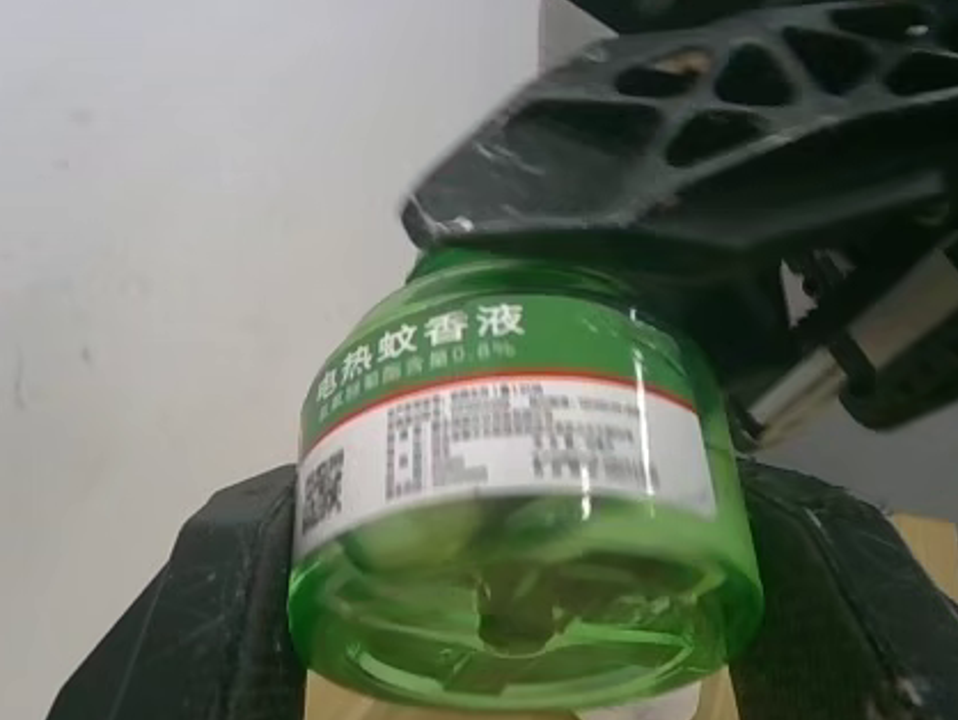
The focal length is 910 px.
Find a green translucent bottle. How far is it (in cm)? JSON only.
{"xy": [523, 537], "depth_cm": 6.7}
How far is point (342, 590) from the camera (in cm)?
7.3
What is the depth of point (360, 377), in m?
0.078
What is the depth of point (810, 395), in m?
0.136
